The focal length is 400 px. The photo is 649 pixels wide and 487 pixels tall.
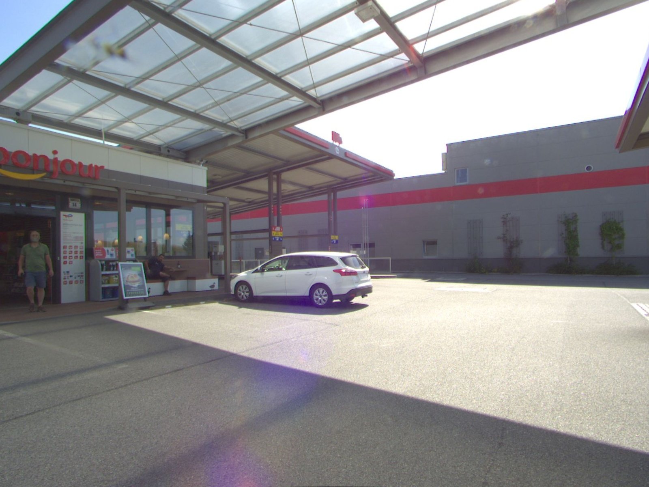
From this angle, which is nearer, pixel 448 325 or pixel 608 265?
pixel 448 325

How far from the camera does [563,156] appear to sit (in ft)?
82.8

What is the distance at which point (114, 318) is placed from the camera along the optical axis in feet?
28.8

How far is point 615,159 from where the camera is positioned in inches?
935

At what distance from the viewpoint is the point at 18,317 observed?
8.60 meters

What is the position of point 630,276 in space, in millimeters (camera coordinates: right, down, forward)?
(17647, 1856, 22581)

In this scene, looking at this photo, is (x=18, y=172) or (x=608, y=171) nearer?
(x=18, y=172)

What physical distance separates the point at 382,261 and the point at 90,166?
24.5m

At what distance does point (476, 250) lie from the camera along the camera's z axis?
2794 cm

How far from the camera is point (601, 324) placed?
8.34 m

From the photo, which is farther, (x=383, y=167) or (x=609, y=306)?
(x=383, y=167)

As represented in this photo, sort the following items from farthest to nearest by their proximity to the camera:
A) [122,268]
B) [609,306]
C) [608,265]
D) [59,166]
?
[608,265] > [609,306] > [122,268] > [59,166]

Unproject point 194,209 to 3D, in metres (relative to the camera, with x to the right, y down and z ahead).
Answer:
(-4.64, -1.17, 14.36)

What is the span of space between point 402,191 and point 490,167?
6524 millimetres

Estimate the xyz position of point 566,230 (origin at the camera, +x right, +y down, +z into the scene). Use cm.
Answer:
(1537, -76, 2499)

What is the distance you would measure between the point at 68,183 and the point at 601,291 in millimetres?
18747

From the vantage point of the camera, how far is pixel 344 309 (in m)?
10.5

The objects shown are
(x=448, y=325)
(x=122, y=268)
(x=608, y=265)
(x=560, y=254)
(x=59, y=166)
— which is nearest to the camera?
(x=448, y=325)

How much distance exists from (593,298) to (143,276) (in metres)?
14.1

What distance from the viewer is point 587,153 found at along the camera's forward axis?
24552 mm

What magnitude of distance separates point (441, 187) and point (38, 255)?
83.8ft

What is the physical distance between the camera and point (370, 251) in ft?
107

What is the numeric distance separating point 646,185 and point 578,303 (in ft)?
53.2
